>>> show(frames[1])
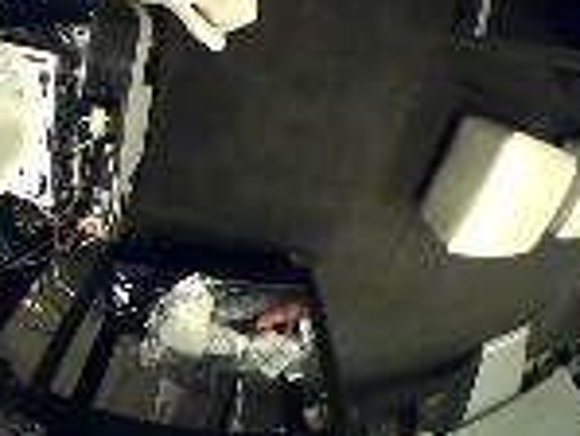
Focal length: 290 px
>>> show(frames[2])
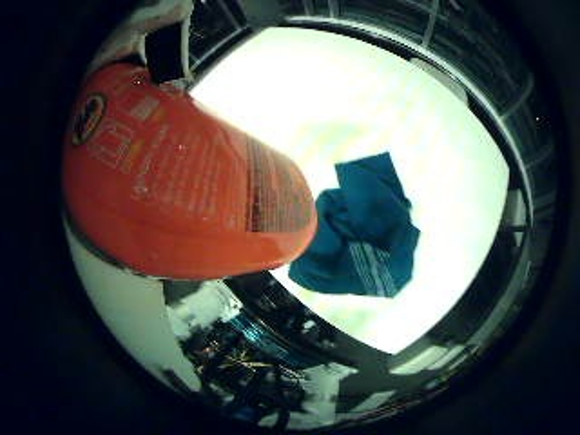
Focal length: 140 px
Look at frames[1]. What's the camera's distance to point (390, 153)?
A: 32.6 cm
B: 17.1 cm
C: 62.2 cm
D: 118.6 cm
D
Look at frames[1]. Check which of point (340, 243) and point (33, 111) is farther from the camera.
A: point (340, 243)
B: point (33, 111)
A
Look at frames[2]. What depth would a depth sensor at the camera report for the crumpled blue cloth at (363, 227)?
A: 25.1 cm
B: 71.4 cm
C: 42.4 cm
A
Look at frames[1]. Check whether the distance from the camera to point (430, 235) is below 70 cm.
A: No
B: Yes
A
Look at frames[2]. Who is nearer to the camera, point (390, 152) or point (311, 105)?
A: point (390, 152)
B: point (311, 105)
A
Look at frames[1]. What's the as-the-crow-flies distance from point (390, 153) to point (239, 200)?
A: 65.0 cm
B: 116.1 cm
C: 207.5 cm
A
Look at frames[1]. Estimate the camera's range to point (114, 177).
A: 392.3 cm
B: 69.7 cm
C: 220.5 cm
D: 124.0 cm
B
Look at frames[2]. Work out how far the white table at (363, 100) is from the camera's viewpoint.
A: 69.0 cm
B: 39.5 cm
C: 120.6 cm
B
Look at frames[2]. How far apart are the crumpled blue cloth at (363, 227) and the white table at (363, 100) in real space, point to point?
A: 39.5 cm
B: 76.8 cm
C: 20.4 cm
A
